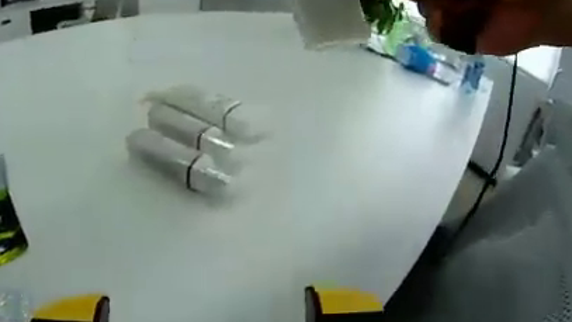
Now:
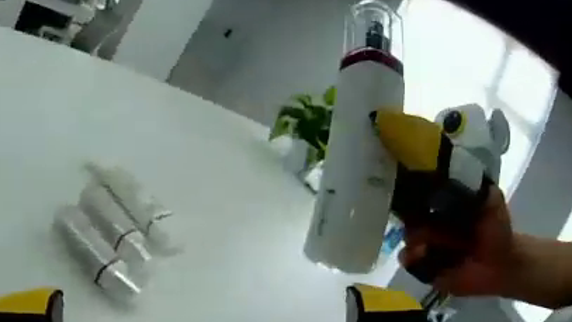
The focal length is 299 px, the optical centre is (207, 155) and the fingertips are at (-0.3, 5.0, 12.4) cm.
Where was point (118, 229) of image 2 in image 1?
[194, 133]
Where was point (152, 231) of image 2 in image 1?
[228, 124]
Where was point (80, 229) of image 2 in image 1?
[154, 144]
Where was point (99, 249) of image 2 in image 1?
[179, 154]
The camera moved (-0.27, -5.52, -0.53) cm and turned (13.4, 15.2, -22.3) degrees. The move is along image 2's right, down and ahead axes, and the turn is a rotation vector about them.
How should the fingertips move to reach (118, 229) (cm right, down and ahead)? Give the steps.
Match in image 1: (194, 133)
Lens distortion: too large to triangulate
Estimated depth ≈ 30.8 cm
Right of the camera ≈ -9.7 cm
Down from the camera ≈ 8.0 cm
From the fingertips = (right, down, depth) - fingertips = (-9.7, 8.0, 30.8) - (-0.3, 5.0, 12.4) = (-9.4, 3.0, 18.4) cm
Would the fingertips close on that exact spot? no
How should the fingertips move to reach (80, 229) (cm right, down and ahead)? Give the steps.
Match in image 1: (154, 144)
Lens distortion: too large to triangulate
Estimated depth ≈ 27.4 cm
Right of the camera ≈ -12.7 cm
Down from the camera ≈ 7.4 cm
From the fingertips = (right, down, depth) - fingertips = (-12.7, 7.4, 27.4) - (-0.3, 5.0, 12.4) = (-12.4, 2.4, 15.0) cm
Would the fingertips close on that exact spot? no
